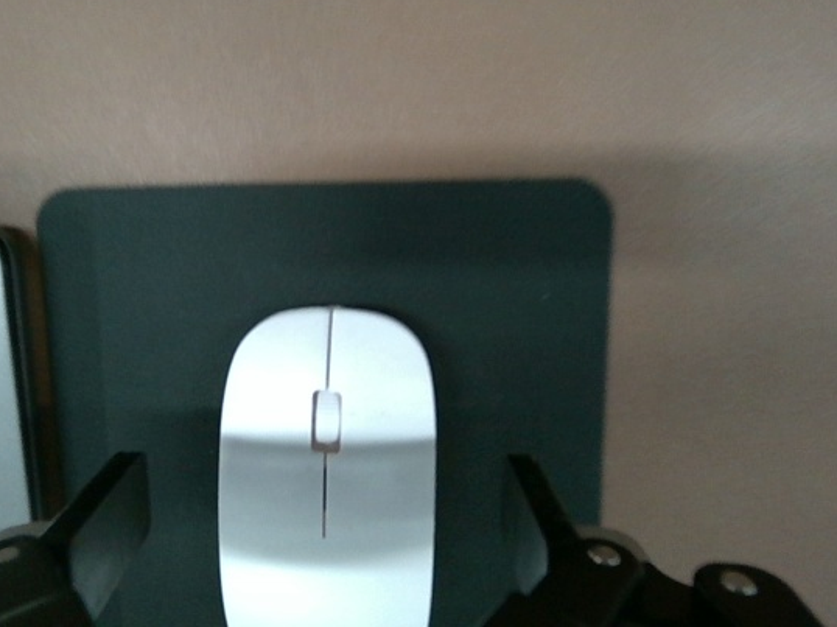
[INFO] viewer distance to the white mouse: 0.16 meters.
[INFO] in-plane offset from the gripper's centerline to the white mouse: 0.00 meters to the right and 0.02 meters up.
